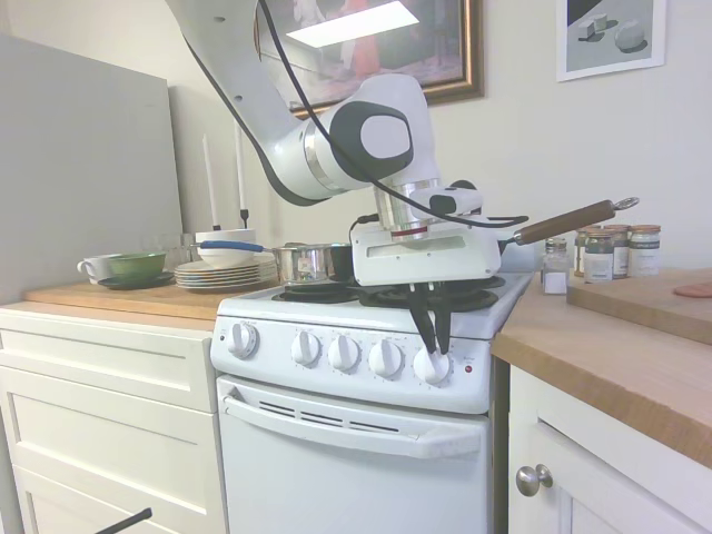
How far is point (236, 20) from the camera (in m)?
0.426
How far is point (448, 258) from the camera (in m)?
0.529
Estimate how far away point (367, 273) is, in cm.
60.5
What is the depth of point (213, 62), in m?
0.459
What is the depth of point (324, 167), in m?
0.465
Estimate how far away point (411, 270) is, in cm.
56.4
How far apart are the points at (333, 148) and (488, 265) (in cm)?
21.7
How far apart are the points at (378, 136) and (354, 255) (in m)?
0.198
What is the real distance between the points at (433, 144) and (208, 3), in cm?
27.8
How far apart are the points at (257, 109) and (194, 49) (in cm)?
8.6
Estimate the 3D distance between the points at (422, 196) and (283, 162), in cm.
16.6
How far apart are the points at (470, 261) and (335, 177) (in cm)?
18.5
